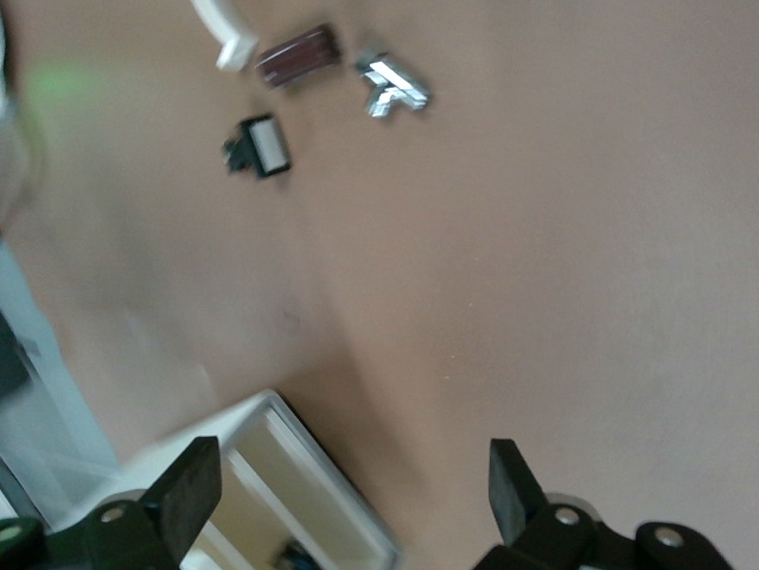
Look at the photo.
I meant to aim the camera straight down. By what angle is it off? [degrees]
36
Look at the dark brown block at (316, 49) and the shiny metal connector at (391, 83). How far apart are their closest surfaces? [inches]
0.6
